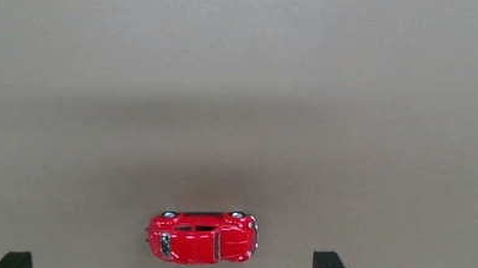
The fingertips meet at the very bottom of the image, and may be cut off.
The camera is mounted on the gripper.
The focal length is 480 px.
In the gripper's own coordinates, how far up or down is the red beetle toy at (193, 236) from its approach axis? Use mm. 104 down
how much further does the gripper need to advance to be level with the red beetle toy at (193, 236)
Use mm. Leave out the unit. 265
